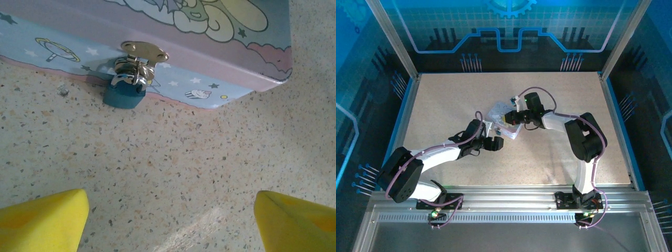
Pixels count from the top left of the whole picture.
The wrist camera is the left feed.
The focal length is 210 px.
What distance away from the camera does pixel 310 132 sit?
231 millimetres

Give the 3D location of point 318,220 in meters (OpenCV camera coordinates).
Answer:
(0.051, 0.032, 0.068)

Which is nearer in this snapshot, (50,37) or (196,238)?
(50,37)

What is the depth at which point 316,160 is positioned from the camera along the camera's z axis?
226 millimetres

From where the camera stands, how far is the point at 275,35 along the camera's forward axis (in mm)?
117

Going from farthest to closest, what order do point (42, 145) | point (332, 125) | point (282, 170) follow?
point (332, 125), point (282, 170), point (42, 145)

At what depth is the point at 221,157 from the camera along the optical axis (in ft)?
0.58

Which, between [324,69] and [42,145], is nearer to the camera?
[42,145]

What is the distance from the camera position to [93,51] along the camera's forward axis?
0.358ft

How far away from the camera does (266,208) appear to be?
8.3cm

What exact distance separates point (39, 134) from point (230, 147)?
0.15 meters

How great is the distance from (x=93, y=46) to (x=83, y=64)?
0.071 feet

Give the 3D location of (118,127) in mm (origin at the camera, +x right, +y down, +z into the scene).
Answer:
(-36, 2, 149)

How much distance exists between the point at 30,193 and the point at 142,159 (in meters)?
0.07

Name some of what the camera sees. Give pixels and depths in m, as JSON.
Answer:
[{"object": "brass hasp", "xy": [144, 52], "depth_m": 0.098}, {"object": "pastel tin box", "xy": [220, 47], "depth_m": 0.100}, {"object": "padlock", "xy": [124, 94], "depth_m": 0.130}]

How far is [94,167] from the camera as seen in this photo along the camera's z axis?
0.450 ft

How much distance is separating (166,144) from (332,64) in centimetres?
27.1

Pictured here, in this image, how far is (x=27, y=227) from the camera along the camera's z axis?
6.0 cm
